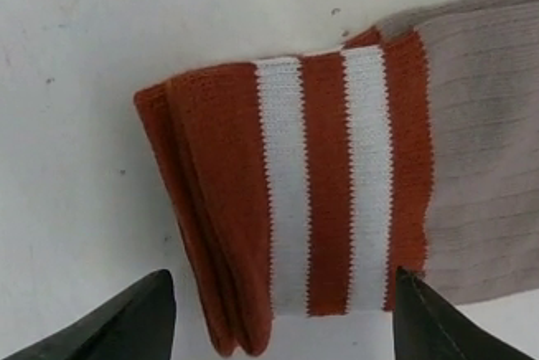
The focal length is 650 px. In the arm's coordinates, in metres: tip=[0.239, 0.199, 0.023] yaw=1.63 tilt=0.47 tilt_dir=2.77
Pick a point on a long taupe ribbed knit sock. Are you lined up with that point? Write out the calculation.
Long taupe ribbed knit sock: pixel (529, 136)
Going straight down, the gripper lands at: (275, 272)
Offset right in the image ~ 0.067 m
Offset up in the image ~ 0.027 m
Image right, in the arm's axes = (cos(yaw), sin(yaw)) = (cos(1.63), sin(1.63)) = (-0.059, 0.998)
Image up, in the arm's axes = (-sin(yaw), cos(yaw)) = (-0.998, -0.059)
Move = offset right * image right + offset up * image up = 0.067 * (-0.059, 0.998) + 0.027 * (-0.998, -0.059) = (-0.031, 0.065) m
Target = tip + move = (0.239, 0.199) + (-0.031, 0.065) = (0.208, 0.264) m
Distance to move = sqrt((-0.031)**2 + 0.065**2) = 0.072 m
Lined up (within 0.02 m)? 0.072 >= 0.02, so no
